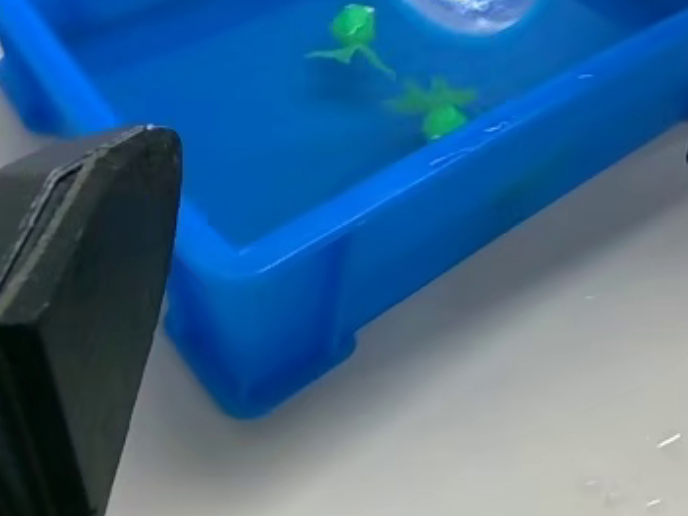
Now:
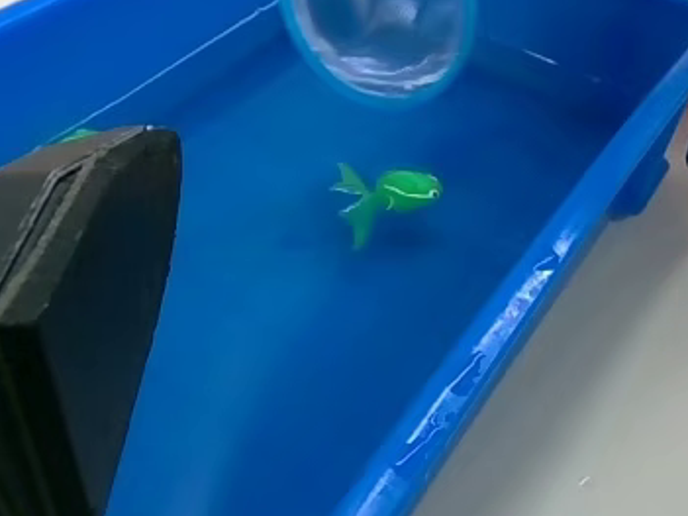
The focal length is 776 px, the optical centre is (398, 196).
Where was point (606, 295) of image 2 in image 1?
[653, 163]
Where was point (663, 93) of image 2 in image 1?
out of view
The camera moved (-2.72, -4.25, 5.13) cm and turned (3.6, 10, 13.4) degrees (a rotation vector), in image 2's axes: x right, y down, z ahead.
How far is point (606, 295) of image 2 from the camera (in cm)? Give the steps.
In image 1: (653, 163)
Lens distortion: small
With the camera's turn undone = (653, 163) rotated by (-3.6, -10, -13.4) degrees = (502, 171)
Parallax in y = 171 - 295 = -124 px
Pixels from centre = 171 - 196 = -25 px
Depth = (focal length × move down - pixels from centre × move ahead) / parallax = (776 × (-4.25) - (-25) × 5.13) / (-124) = (-3298 - (-128.25)) / (-124) = -3169.75 / (-124) = 25.6 cm
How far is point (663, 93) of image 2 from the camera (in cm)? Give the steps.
In image 1: out of view, so can't triangulate
Depth ≈ 22.8 cm
